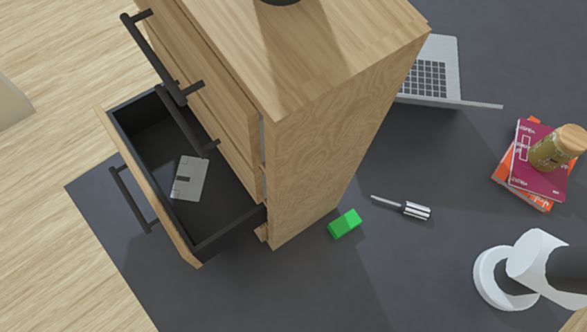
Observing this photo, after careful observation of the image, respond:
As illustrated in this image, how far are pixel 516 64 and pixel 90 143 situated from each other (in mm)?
1802

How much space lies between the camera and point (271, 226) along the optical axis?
0.676m

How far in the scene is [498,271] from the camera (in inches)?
32.38

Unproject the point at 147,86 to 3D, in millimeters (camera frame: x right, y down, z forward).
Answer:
(-752, -409, 2055)

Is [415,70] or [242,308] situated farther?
[415,70]

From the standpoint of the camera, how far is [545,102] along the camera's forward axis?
105.0 centimetres

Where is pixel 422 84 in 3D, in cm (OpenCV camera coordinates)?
(33.6, -21.4, 103.7)

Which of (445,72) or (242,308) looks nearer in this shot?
(242,308)

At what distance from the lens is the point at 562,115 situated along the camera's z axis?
3.402 ft

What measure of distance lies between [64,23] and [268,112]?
2343 millimetres

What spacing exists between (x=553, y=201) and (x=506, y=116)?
0.241 metres

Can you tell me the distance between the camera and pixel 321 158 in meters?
0.498

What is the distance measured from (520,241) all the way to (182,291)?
0.677 m

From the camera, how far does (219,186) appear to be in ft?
2.451

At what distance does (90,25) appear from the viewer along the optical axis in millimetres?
2180

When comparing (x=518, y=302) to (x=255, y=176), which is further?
(x=518, y=302)

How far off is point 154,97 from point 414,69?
2.208 feet

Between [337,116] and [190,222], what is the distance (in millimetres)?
419

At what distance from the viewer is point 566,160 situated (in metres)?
0.866

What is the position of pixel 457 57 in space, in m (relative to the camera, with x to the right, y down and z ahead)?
(0.443, -0.295, 1.076)

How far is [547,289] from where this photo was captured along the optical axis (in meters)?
0.686

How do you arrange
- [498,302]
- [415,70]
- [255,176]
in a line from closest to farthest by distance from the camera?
[255,176], [498,302], [415,70]

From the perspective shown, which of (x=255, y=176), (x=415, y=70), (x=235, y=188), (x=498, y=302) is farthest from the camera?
(x=415, y=70)
